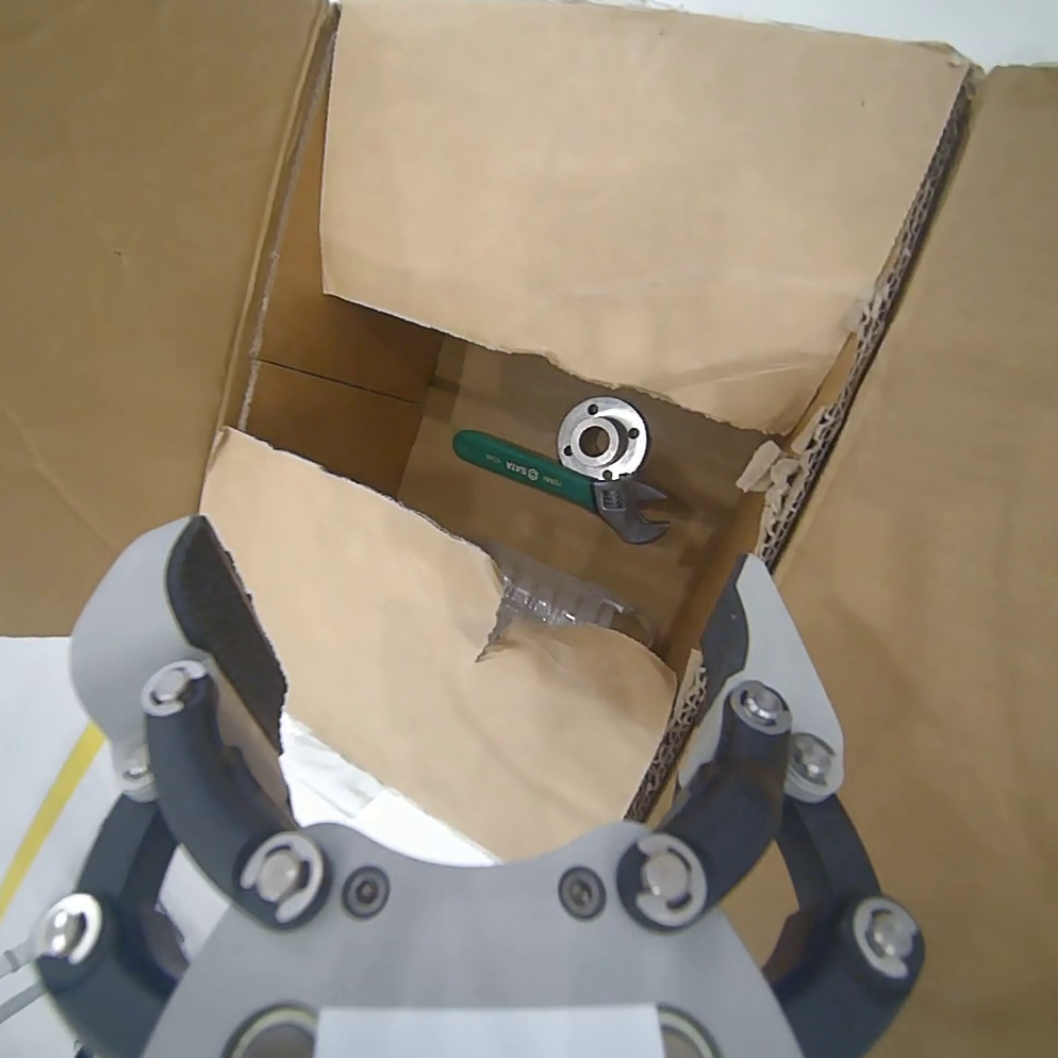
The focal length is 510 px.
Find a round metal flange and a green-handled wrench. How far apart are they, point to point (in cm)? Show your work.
Round metal flange: at (606, 441), depth ≈ 32.0 cm
Green-handled wrench: at (614, 499), depth ≈ 31.2 cm
Offset across the image ≈ 3.7 cm
Depth offset = 32.0 - 31.2 = 0.8 cm
Straight-line distance = √(offset across the image² + depth offset²) = √(3.7² + 0.8²) = 3.8 cm
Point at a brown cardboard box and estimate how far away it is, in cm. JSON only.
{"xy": [681, 211], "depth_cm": 16.1}
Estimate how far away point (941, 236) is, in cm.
12.5
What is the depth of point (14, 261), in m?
0.185
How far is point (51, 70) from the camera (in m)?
0.160
